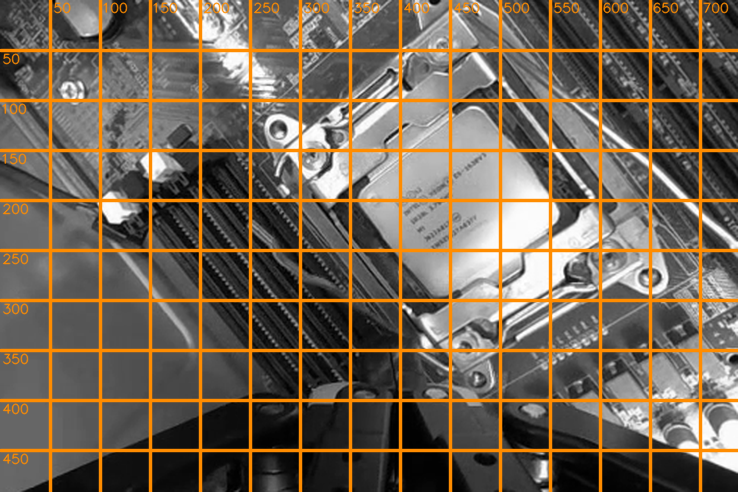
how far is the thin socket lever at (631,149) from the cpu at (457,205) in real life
4.5 centimeters

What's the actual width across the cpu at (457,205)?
4.3 centimeters

